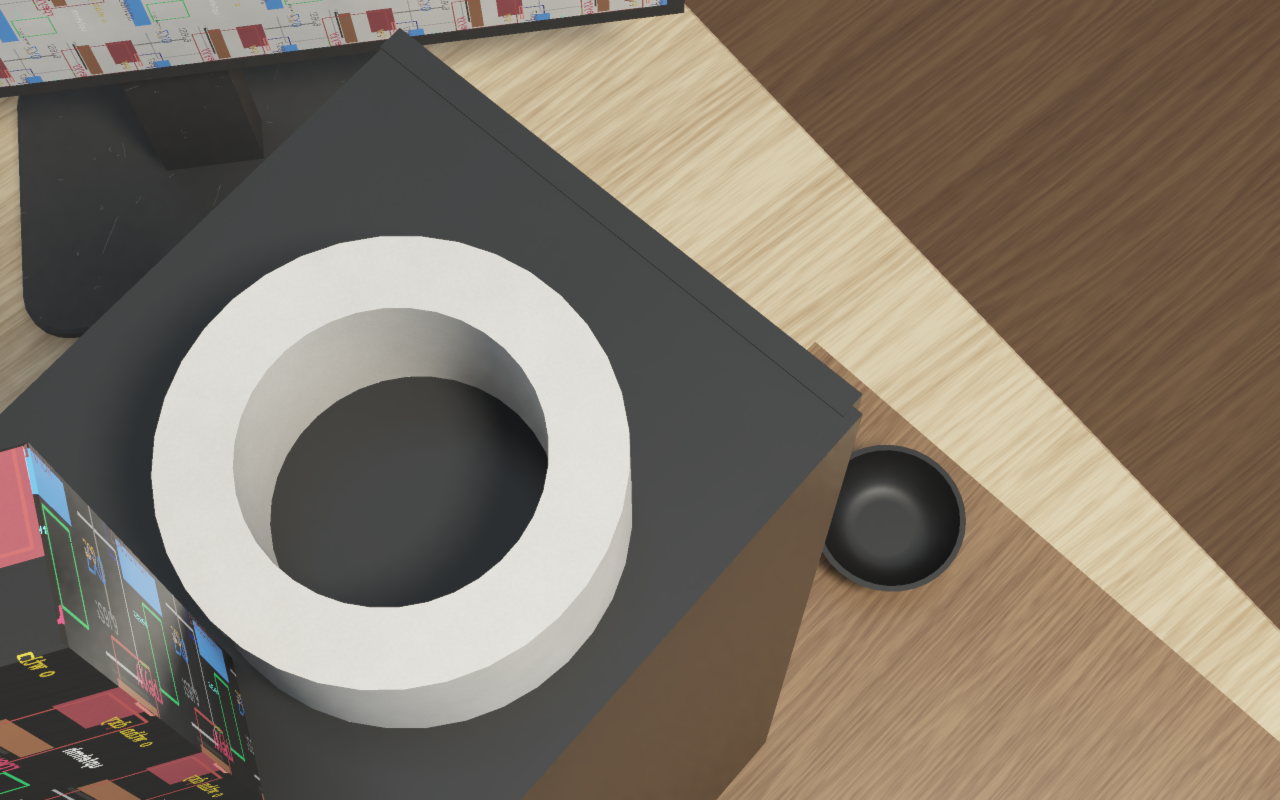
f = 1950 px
> how far behind the spot at (752, 329), depth-wise, is the bowl at (895, 520)? In centimeters, please. A rough figure will do. Format: JSON
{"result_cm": 50}
> how far behind the spot at (310, 63), depth-wise, is the spot at (795, 10)? In centimeters, please. A rough figure will do. Format: JSON
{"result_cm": 107}
> How far is the spot at (715, 261) to the bowl at (895, 520)? In centimeters, please. A rough figure will do. Format: JSON
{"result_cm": 18}
